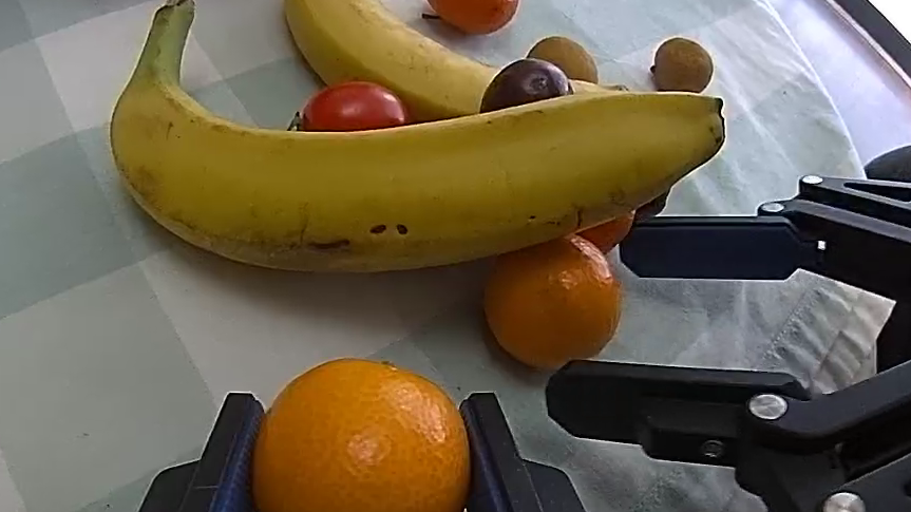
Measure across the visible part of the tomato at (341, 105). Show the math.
Real size ≈ 2.9 cm
Edges: (302, 107), (403, 104)
Apparent size = sqrt((403 - 302)^2 + (107 - 104)^2) = 101 px
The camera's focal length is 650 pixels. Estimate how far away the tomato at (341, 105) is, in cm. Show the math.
Depth = focal length * real size / apparent size = 650 * 2.9 / 101 = 18.7 cm
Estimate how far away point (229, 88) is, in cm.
21.2
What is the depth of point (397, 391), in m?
0.104
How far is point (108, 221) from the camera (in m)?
0.175
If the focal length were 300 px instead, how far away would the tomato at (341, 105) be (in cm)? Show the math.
Depth = focal length * real size / apparent size = 300 * 2.9 / 101 = 8.6 cm
